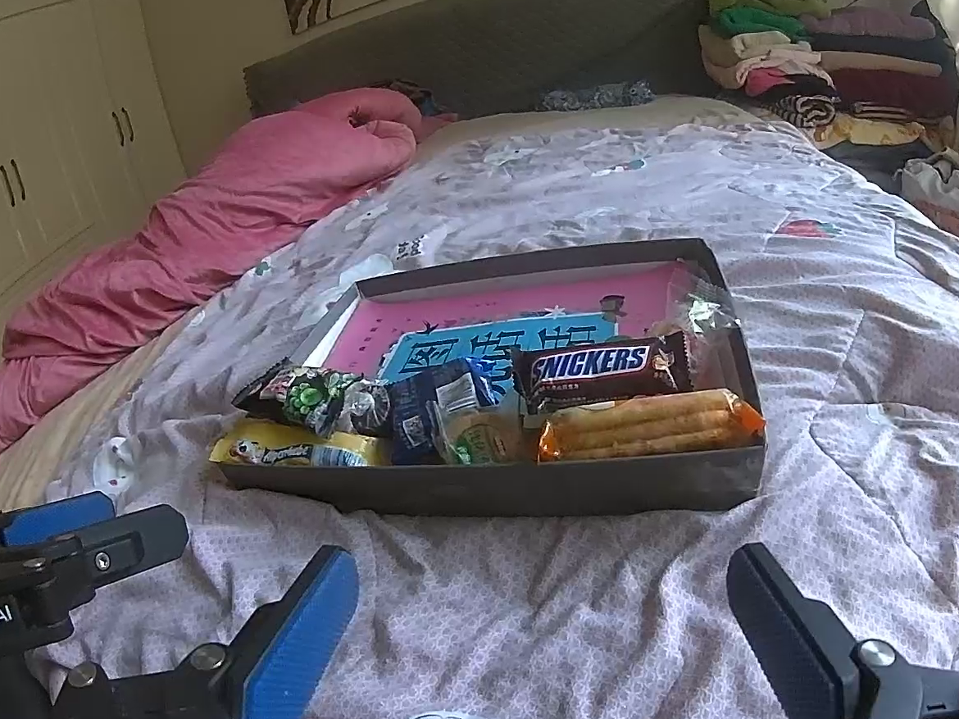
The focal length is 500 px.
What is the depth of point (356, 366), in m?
0.362
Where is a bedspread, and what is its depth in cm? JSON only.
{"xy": [954, 489], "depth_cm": 18.3}
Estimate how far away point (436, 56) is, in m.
1.683
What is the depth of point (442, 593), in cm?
21.0
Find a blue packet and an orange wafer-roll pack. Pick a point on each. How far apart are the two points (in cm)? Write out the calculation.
Blue packet: at (462, 382), depth ~ 27.2 cm
Orange wafer-roll pack: at (708, 419), depth ~ 20.2 cm
Offset in the image plane ~ 11.5 cm
Depth offset = 27.2 - 20.2 = 7.0 cm
Straight-line distance = sqrt(offset in the image plane**2 + depth offset**2) = sqrt(11.5**2 + 7.0**2) = 13.5 cm
